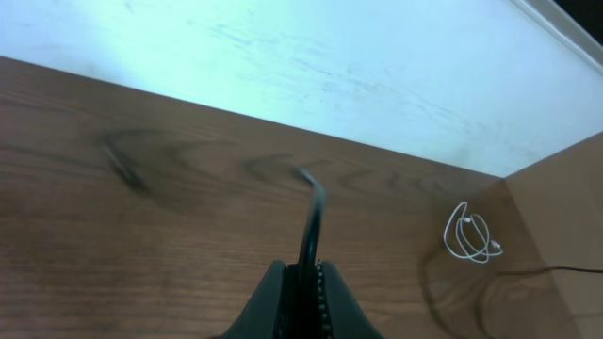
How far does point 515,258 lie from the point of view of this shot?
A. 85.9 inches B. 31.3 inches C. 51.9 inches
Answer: B
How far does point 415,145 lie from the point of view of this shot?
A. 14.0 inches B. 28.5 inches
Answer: B
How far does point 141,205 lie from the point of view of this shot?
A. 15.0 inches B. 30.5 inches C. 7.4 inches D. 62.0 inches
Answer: A
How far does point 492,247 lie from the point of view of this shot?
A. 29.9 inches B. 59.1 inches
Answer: A
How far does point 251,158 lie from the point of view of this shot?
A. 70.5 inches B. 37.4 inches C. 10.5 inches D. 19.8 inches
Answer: D
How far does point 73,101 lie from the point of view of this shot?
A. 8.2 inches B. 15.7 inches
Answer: B
